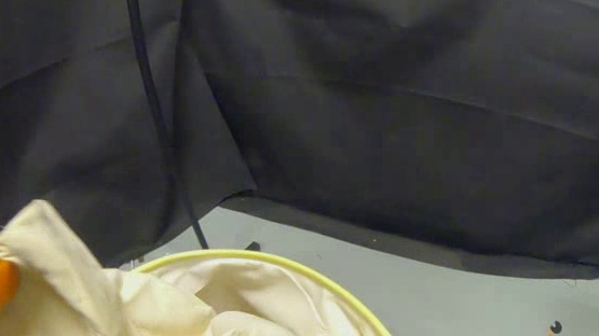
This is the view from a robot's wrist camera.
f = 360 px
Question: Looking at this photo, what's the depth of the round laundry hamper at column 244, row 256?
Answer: 403 mm

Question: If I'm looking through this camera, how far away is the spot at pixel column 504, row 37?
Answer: 564 mm

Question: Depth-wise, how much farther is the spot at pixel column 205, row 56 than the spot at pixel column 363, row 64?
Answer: 127 mm

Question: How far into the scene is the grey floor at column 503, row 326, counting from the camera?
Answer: 708 mm

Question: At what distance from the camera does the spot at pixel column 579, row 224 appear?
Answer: 713 mm

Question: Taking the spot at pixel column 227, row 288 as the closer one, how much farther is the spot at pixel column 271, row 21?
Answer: 313 mm

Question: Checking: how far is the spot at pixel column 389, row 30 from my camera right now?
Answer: 652 mm

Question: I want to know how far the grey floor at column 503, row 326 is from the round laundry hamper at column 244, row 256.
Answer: 768 mm

